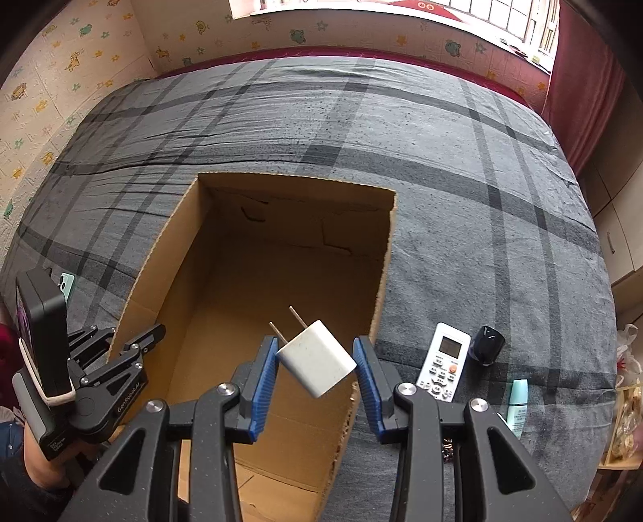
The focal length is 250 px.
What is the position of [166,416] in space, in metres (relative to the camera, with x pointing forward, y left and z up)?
(0.062, 0.051, -0.047)

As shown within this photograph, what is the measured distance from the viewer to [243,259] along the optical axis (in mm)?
310

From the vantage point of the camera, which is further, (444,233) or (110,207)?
(110,207)

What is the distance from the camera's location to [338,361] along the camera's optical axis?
0.110 m

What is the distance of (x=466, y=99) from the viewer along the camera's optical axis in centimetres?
44.3

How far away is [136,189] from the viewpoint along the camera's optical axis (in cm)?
40.3

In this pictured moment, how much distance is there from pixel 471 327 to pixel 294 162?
0.359 m

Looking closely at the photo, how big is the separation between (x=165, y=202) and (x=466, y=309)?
50.7 cm

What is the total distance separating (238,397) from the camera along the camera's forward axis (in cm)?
7.7

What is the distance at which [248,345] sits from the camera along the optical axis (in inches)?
10.45

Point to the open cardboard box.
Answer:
(382, 257)

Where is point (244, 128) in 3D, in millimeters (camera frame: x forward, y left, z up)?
(444, 157, 322)

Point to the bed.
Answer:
(281, 120)

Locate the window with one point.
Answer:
(486,9)

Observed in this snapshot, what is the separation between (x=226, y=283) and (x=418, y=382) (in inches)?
9.95

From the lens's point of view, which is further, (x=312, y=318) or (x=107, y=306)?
(x=107, y=306)

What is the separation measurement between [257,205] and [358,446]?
0.285 meters

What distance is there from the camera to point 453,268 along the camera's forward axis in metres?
0.284

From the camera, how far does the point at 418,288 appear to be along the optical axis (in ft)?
0.918

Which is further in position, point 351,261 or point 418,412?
point 351,261
